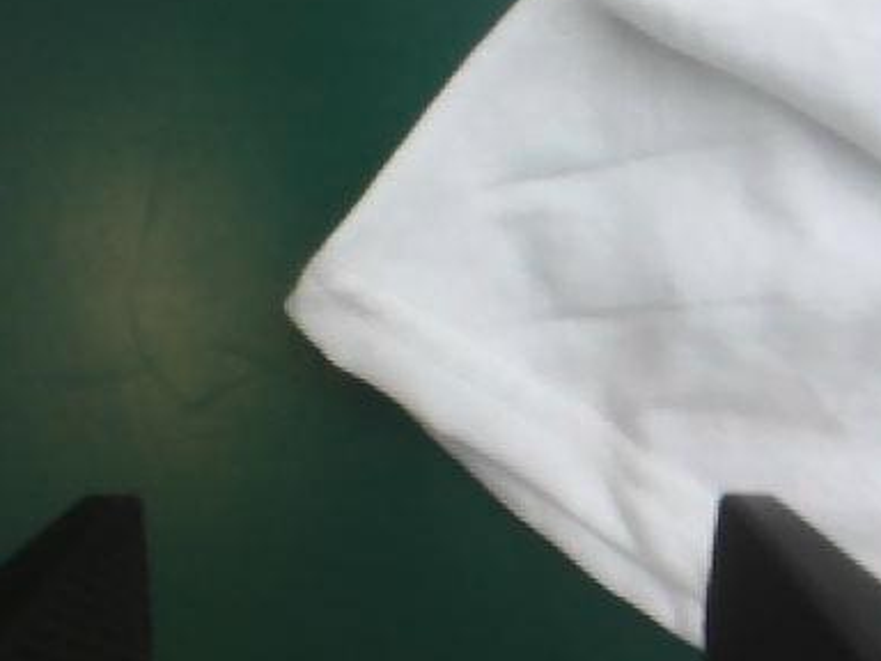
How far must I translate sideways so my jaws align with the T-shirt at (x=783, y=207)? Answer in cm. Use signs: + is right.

6.1

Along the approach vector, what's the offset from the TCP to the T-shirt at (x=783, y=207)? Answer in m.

0.086

